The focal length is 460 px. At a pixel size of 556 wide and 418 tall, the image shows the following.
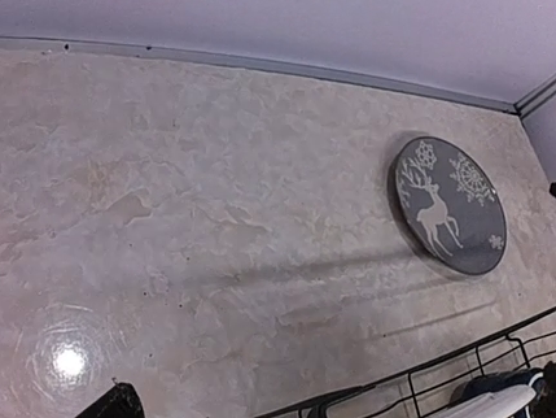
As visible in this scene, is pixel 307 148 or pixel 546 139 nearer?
pixel 307 148

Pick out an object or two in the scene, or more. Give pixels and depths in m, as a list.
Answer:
- reindeer plate (447, 205): 0.617 m

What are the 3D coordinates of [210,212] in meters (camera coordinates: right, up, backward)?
(-0.068, -0.004, -0.462)

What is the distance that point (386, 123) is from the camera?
0.642 meters

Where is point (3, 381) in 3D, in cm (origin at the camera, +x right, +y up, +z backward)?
(-22.6, -14.0, -31.1)

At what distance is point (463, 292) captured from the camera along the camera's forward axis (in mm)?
563

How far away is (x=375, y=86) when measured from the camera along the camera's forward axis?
0.683 m

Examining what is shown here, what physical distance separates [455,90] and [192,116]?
21.03 inches

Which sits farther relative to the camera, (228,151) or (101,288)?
(228,151)

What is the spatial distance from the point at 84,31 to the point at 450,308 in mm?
566

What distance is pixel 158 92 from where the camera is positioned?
0.496 m

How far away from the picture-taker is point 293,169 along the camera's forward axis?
531 millimetres

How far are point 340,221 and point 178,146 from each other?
0.663 ft

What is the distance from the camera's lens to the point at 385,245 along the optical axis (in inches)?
21.26

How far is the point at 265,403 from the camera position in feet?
1.307

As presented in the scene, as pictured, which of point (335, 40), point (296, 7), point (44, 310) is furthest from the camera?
point (335, 40)

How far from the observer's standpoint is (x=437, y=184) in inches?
24.61

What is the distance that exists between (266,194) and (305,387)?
20.8 centimetres
